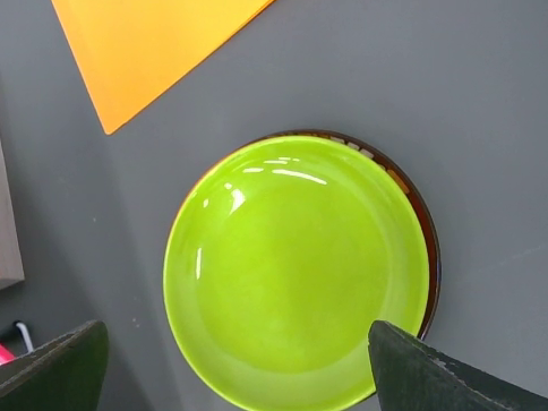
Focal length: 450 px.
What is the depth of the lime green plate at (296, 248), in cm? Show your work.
Real size ≈ 14.8 cm
Opposite edges: (212, 388), (375, 163)
Size in pixels = √((375 - 212)² + (388 - 163)²) = 278 px
Depth = focal length × real size / size in pixels = 450 × 14.8 / 278 = 24.0 cm
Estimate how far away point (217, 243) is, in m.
0.270
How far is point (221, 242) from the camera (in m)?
0.270
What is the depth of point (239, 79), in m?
0.286
